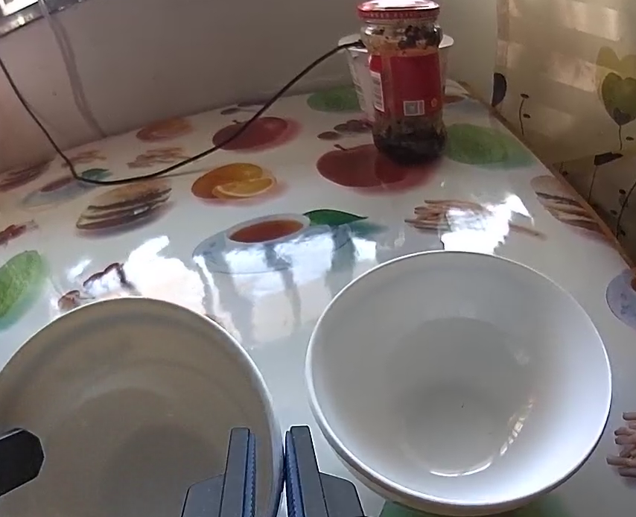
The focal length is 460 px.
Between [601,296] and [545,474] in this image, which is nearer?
[545,474]

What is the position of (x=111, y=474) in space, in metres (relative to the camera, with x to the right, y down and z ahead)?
(-0.074, 0.077, 0.139)

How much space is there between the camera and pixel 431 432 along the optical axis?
0.188 m

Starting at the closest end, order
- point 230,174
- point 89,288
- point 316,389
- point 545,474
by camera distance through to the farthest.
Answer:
point 545,474, point 316,389, point 89,288, point 230,174

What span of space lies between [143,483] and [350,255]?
19.5 centimetres

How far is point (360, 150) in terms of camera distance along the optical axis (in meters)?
0.417

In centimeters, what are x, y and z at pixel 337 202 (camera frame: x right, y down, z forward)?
(1.5, -4.3, 34.8)

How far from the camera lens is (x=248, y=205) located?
0.363 m

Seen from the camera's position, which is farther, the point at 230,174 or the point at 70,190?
the point at 70,190

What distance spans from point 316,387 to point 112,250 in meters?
0.259

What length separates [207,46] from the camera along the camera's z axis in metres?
0.526

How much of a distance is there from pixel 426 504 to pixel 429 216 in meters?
0.235

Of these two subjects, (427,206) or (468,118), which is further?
(468,118)

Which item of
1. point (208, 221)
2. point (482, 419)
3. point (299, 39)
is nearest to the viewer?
point (482, 419)

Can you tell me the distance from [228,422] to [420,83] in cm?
30.1

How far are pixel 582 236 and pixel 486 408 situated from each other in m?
0.172

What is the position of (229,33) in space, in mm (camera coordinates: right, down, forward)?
(-101, -285, 519)

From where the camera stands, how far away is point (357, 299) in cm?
18.2

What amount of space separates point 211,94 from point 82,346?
48.6 cm

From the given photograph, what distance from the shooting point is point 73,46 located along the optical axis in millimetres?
497

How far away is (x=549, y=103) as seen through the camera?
0.435 meters

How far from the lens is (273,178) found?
1.292ft

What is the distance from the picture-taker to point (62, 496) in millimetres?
129
